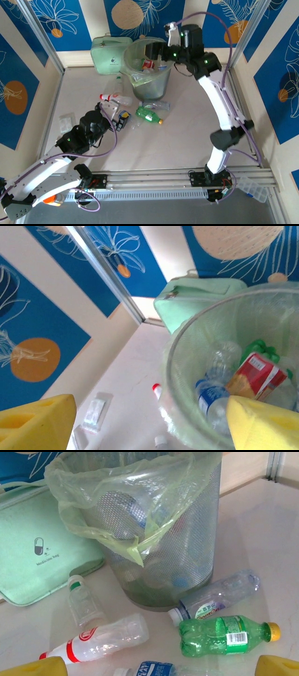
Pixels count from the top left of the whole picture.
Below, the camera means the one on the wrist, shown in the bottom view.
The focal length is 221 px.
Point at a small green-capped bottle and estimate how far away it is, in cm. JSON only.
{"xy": [85, 603], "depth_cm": 44.1}
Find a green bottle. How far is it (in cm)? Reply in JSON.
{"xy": [226, 635], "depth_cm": 33.1}
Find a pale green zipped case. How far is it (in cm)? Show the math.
Location: (28, 552)
Edge pixels: (3, 494), (54, 591)
Size in pixels = √((54 − 3)² + (591 − 494)²) = 110 px
True size ≈ 23.0 cm
Depth = focal length × true size / size in pixels = 221 × 23.0 / 110 = 46.2 cm
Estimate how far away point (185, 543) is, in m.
0.338
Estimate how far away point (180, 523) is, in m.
0.304
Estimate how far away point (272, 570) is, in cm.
47.4
